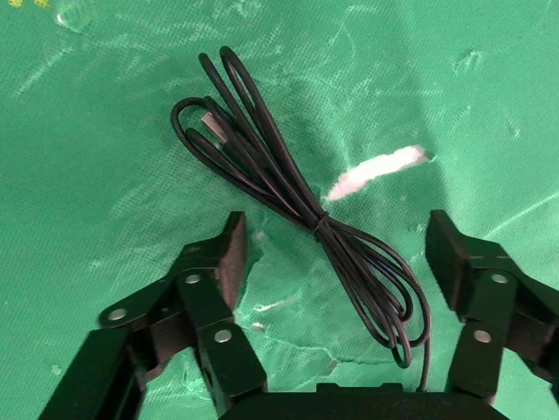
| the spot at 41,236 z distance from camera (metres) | 0.16 |
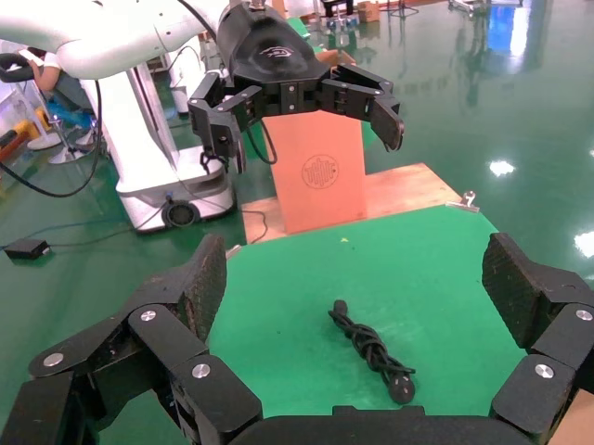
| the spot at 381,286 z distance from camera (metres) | 0.60 |
